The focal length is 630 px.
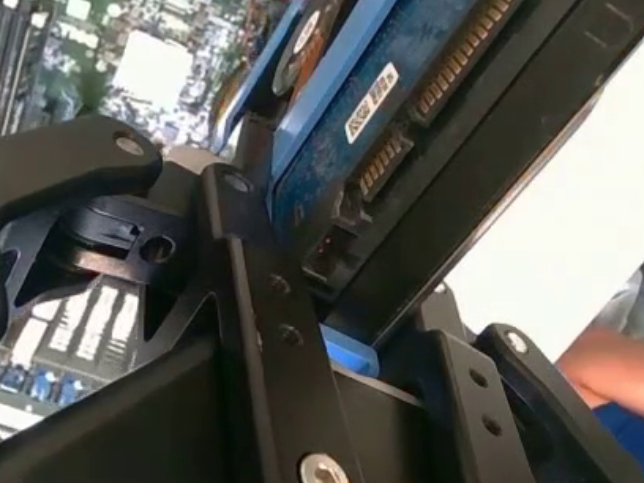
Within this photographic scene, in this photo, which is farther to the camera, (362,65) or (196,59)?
(196,59)

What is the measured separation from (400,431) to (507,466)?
0.049 ft

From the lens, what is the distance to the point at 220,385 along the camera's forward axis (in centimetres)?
8.0

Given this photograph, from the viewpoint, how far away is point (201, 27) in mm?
417

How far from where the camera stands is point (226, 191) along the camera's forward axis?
111 mm

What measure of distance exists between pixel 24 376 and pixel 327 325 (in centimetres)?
37.7

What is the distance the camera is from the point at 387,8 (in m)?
0.120

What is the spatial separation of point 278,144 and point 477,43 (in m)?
0.054

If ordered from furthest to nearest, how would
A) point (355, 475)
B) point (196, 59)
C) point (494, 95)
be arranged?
point (196, 59)
point (494, 95)
point (355, 475)

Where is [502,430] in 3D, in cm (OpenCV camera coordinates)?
(2.6, 2.7, 9.2)

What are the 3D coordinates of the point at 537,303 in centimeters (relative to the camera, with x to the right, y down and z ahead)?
(20.3, 5.8, 60.9)

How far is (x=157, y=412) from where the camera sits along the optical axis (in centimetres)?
7.2

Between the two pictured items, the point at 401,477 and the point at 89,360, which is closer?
the point at 401,477

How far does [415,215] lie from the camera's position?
0.109 metres

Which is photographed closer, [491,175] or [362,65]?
[491,175]

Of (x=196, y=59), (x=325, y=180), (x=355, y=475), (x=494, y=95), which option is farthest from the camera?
(x=196, y=59)

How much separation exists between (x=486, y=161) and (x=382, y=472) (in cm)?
5.0

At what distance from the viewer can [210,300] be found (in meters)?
0.094

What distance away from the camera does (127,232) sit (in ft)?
0.343

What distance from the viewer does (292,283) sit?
96mm

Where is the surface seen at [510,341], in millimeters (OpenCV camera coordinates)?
(36, 19, 122)

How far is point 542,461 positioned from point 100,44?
404 mm
